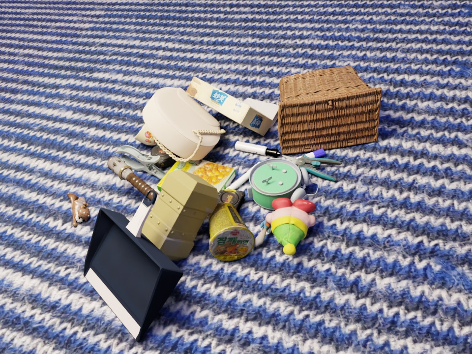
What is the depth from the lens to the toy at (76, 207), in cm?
118.3
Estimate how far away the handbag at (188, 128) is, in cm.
121.1
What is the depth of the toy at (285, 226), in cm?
98.4
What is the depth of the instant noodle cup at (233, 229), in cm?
100.9
